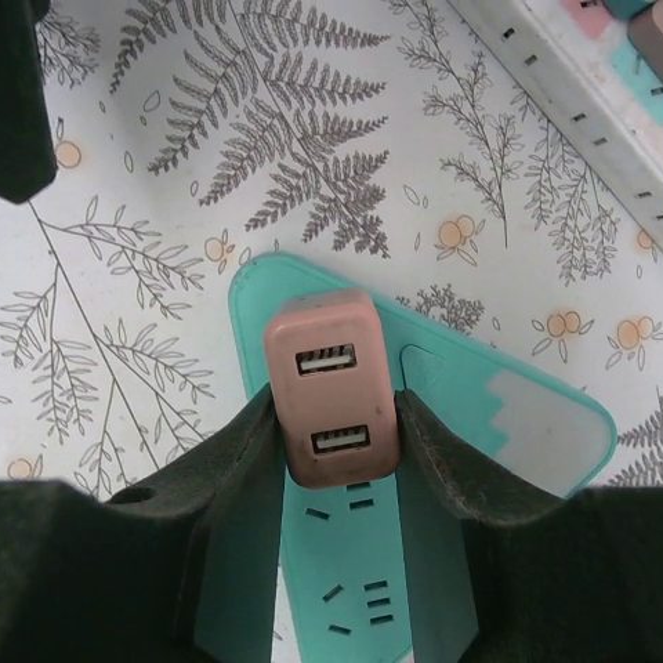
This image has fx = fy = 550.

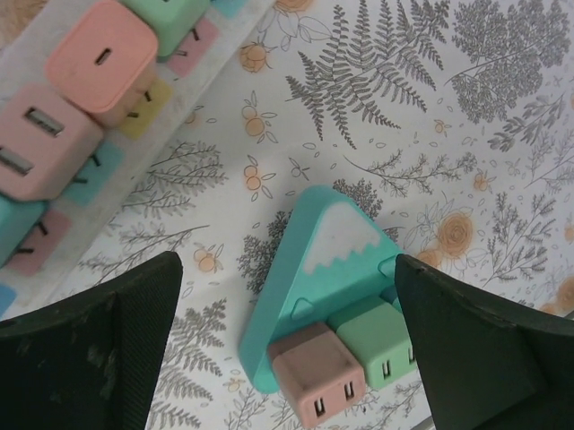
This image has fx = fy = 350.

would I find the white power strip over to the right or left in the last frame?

left

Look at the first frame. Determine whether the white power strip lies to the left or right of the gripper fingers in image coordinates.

right

